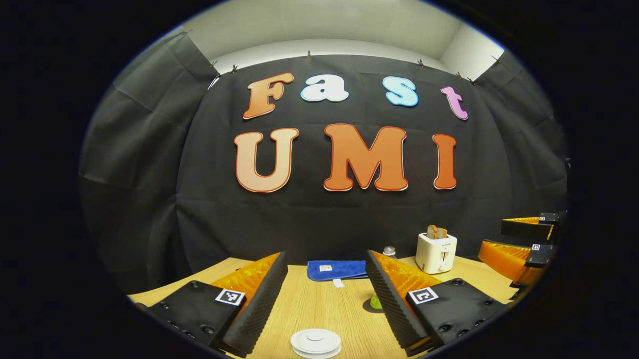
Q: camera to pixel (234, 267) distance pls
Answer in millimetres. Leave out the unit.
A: 563
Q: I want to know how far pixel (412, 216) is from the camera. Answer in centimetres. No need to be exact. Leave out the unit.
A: 60
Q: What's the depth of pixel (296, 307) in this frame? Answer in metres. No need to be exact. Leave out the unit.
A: 0.33
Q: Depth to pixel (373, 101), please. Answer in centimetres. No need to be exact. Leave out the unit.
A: 68
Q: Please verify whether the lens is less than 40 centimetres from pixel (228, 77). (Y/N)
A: N
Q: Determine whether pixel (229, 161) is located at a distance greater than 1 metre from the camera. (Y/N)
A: N
